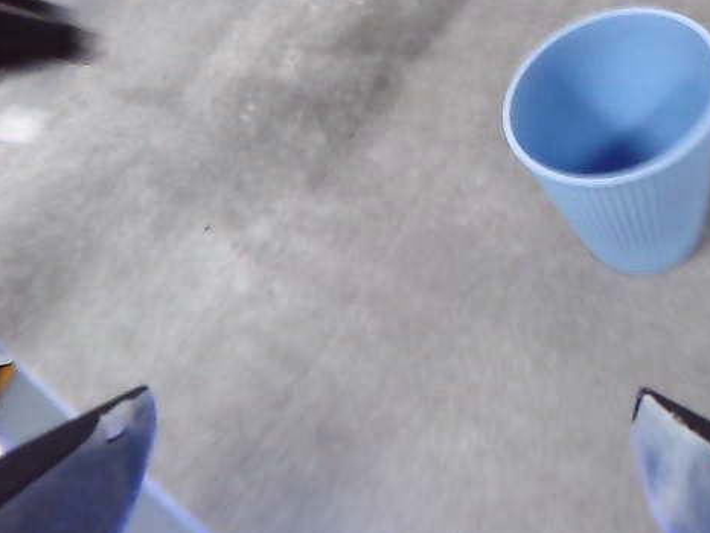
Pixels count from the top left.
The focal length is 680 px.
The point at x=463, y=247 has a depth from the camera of 15.2 inches.
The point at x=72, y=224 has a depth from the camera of 22.3 inches.
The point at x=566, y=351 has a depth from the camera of 13.1 inches.
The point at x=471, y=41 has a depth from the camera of 17.7 inches.
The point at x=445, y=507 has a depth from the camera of 13.0 inches.
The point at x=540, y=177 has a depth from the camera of 10.5 inches.
